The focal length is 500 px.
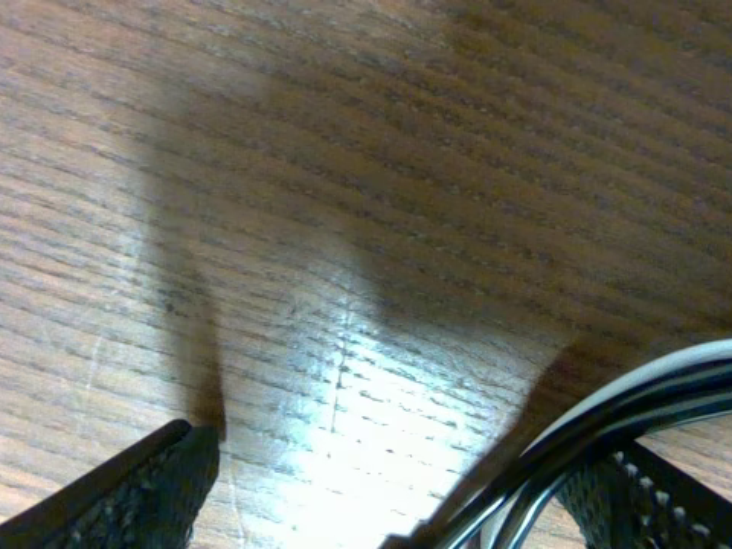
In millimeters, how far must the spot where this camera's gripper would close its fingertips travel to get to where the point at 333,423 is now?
11

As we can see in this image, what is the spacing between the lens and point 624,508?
77 mm

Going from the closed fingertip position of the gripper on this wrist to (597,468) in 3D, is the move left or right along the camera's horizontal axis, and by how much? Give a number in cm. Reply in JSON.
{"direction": "right", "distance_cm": 3.8}

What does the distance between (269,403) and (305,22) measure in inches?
2.64

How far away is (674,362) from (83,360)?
0.110 meters

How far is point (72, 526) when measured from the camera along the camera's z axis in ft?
0.202

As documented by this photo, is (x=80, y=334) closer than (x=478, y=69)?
No

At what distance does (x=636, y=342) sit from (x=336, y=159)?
0.061 meters

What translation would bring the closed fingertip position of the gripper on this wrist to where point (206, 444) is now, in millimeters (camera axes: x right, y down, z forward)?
(-35, -1, 3)

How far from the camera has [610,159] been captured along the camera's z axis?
75 millimetres

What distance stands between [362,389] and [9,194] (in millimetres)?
69

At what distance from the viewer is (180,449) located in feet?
0.299

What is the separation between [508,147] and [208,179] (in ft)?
0.158

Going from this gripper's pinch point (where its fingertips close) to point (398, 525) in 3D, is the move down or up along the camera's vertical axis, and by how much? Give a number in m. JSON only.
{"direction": "down", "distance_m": 0.020}

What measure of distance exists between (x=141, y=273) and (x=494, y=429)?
0.072m

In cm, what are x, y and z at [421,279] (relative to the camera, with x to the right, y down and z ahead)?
(1.0, 0.1, 8.5)

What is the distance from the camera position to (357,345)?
0.297 ft

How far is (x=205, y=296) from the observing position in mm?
89

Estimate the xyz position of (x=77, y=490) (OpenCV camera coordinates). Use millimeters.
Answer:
(-39, 29, 68)

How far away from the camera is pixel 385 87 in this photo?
0.242 feet

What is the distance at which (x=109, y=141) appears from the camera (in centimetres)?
8.0

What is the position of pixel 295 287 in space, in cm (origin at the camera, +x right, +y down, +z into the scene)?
(-1.2, 0.2, 8.7)

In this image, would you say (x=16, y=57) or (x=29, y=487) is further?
(x=29, y=487)

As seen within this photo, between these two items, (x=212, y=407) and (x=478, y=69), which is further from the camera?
(x=212, y=407)

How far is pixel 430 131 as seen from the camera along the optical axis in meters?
0.076
